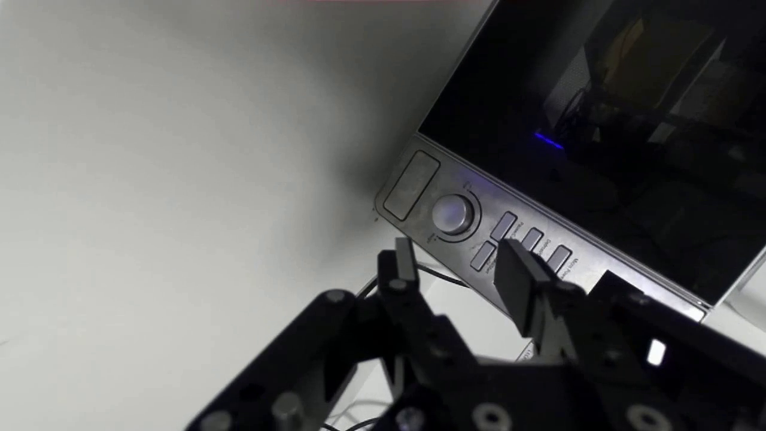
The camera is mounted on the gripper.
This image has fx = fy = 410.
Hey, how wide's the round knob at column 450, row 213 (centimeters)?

3 cm

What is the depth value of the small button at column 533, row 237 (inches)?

11 in

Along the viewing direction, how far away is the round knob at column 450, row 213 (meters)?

0.32 m

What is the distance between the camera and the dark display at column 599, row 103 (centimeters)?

29 cm

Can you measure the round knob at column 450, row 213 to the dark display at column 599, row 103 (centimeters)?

13 cm

